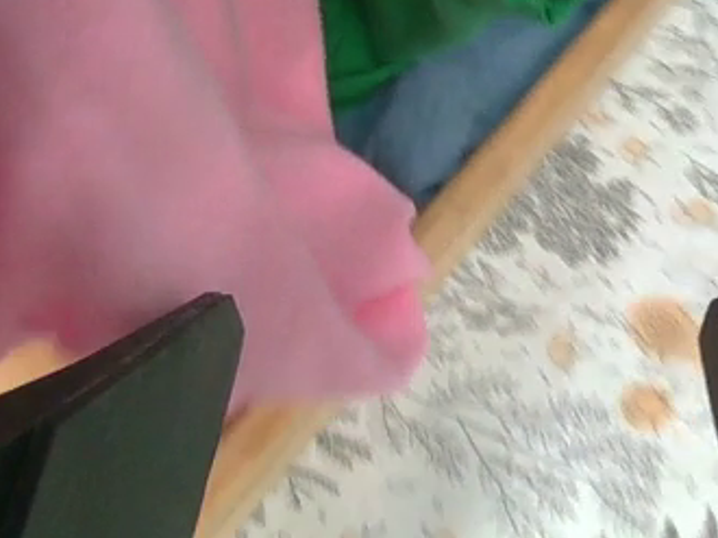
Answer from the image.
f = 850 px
Input: Guess how far the spot at pixel 575,175 is from the lens. Use cm. No need to be exact. Return JSON.
Output: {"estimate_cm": 42}
Input: I'd like to know the distance between the spot at pixel 444,216 and the spot at pixel 575,175. Use cm. No need to be exact. Return JSON.
Output: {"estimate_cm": 10}
Input: How far back from the lens is the spot at pixel 444,216, in cm? No need to be exact. Return JSON.
Output: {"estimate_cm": 36}
Input: What's the depth to the spot at pixel 201,382, in cm? No need to be exact. Return JSON.
Output: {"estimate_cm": 13}
Input: Which sits closer to the camera, the spot at pixel 429,96 or the spot at pixel 46,436, in this frame? Return JSON.
Output: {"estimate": "spot at pixel 46,436"}
